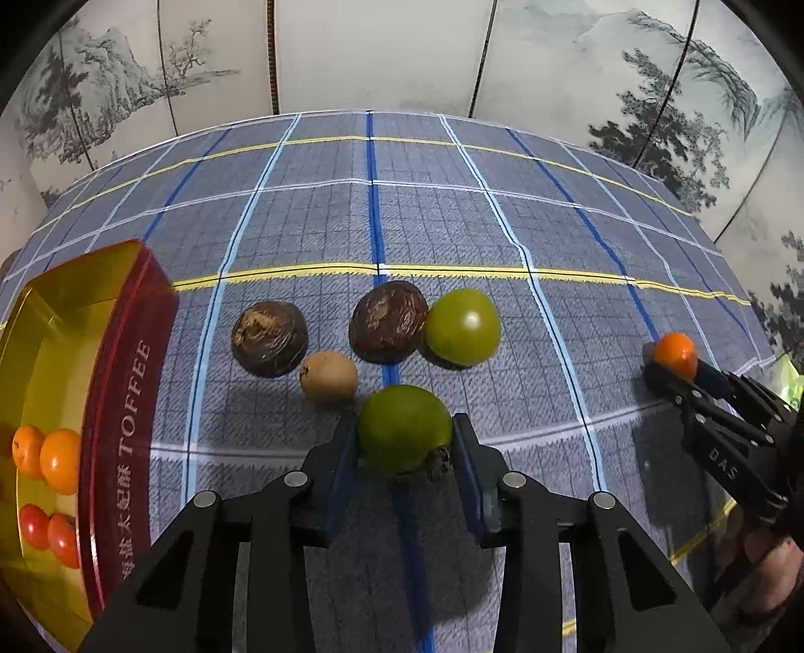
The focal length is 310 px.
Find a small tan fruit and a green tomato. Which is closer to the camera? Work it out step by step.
Small tan fruit: at (329, 377), depth: about 12.5 cm
Green tomato: at (402, 432), depth: about 10.2 cm
Depths: 10.2 < 12.5
Answer: green tomato
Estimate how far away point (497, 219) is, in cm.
22.9
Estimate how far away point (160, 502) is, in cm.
10.0
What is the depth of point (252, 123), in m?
0.327
